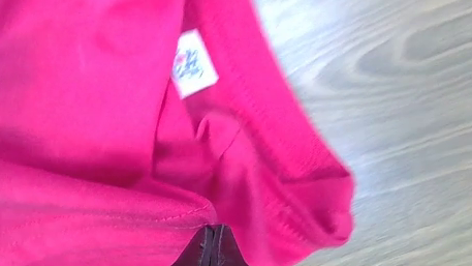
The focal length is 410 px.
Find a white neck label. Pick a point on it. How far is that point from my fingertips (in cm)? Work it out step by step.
Where the fingertips would meet: at (214, 238), depth ≈ 14.9 cm
White neck label: at (191, 63), depth ≈ 18.9 cm
Forward = object depth - fingertip depth = 18.9 - 14.9 = 4.0 cm
Right of the fingertips ≈ -1.2 cm
Down from the fingertips ≈ -7.5 cm
Straight-line distance = √(forward² + right² + down²) = √(4.0² + (-1.2)² + (-7.5)²) = 8.6 cm
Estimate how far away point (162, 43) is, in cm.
18.0
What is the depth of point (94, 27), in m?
0.181
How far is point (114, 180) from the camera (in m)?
0.197
